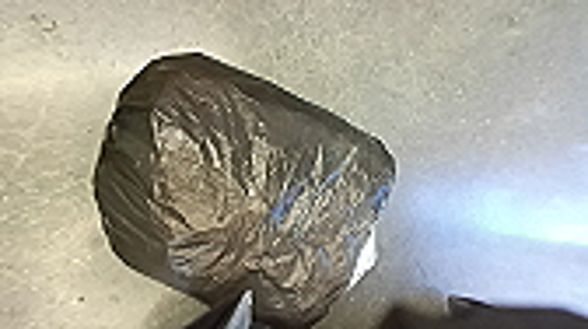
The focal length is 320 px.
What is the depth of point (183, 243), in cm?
31.9
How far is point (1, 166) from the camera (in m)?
0.422
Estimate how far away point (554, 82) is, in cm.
93.4
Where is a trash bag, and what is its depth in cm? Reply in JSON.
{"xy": [218, 176], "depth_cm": 32.3}
